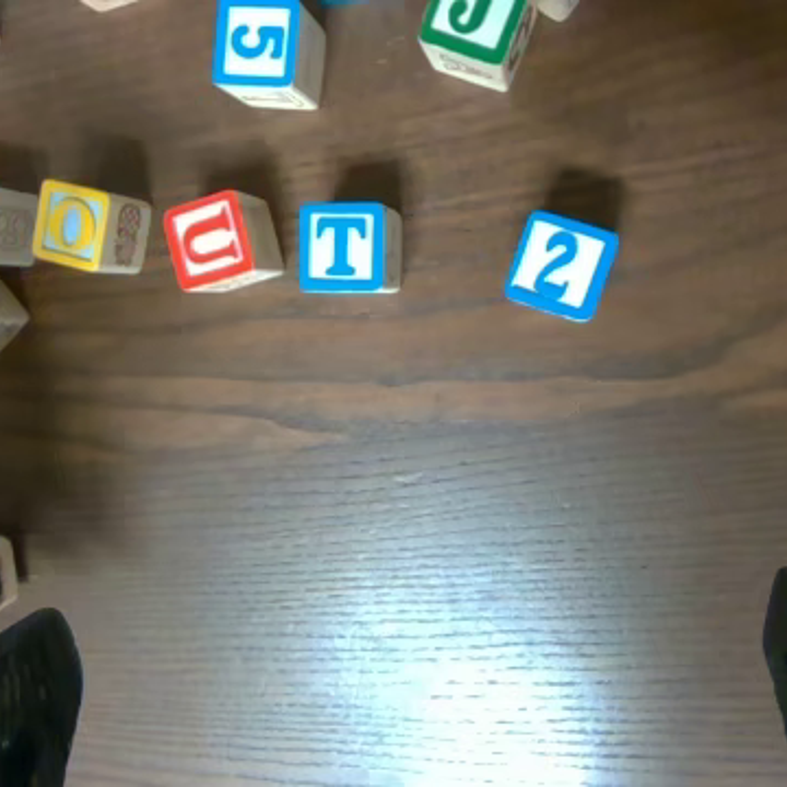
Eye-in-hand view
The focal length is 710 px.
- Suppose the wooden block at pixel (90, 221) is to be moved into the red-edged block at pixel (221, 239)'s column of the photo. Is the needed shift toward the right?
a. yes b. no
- a.
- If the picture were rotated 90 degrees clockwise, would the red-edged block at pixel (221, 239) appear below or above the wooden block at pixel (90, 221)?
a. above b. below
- b.
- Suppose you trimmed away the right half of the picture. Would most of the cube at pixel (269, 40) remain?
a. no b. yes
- b.
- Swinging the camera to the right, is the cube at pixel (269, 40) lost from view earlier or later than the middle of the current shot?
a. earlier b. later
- a.
